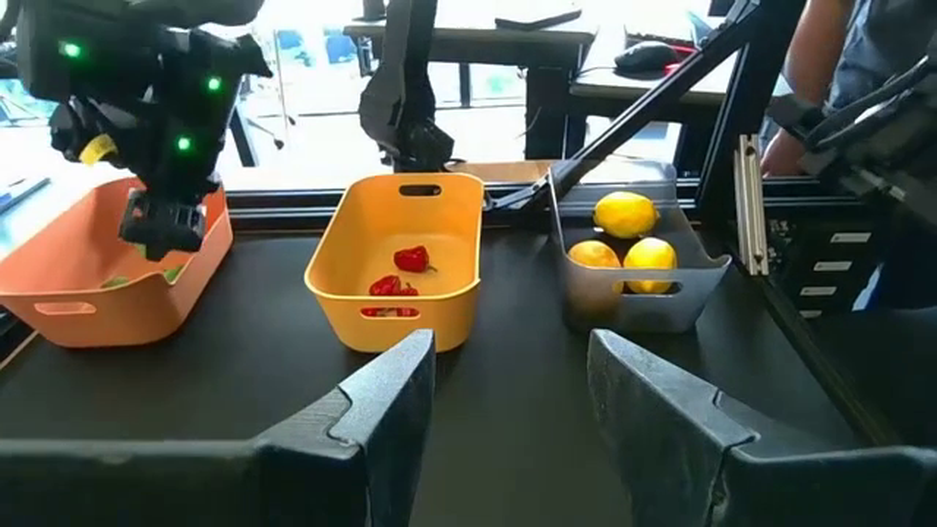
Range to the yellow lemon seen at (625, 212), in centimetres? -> roughly 50.2 cm
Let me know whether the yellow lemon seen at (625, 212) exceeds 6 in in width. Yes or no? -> no
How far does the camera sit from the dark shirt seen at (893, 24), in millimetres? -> roughly 552 mm
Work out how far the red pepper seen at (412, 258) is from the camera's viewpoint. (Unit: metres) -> roughly 0.491 m
